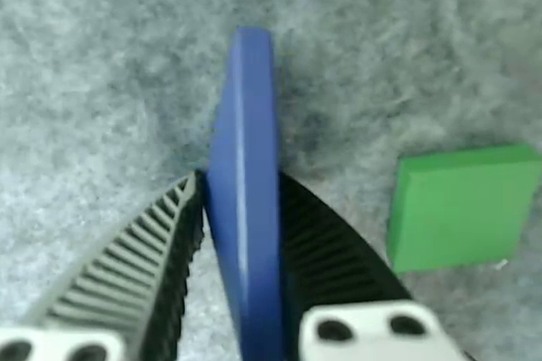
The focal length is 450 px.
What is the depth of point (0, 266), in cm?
12.6
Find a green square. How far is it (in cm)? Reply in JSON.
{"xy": [464, 207], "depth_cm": 11.9}
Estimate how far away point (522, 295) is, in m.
0.149
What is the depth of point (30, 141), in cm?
10.6
